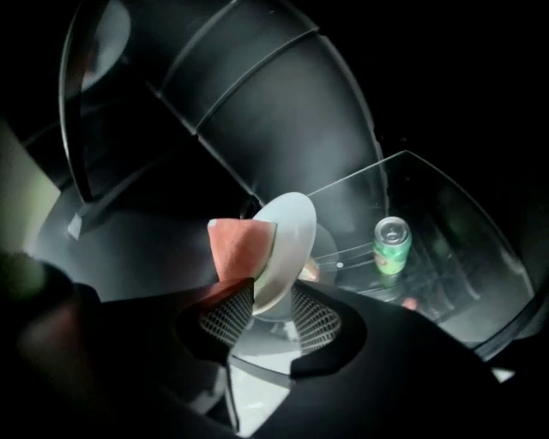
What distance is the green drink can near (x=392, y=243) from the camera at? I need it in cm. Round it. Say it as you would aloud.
fifteen centimetres

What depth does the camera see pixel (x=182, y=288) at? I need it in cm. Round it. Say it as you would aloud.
thirteen centimetres

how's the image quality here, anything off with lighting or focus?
It's dark and rather soft, with deep black areas around the edges and blur at the lower left.

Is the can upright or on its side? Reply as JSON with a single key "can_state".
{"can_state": "upright"}

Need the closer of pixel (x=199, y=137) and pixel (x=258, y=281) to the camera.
pixel (x=258, y=281)

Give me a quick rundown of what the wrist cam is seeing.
The gripper's dark jaws are at the bottom, with a white rounded disc-like object and a reddish-pink piece of something between or just beyond them. A green can stands to the right on a clear, see-through surface. Behind that is a large dark curved structure with seams, and the rest of the background is mostly black.

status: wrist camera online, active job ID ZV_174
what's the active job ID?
ZV_174

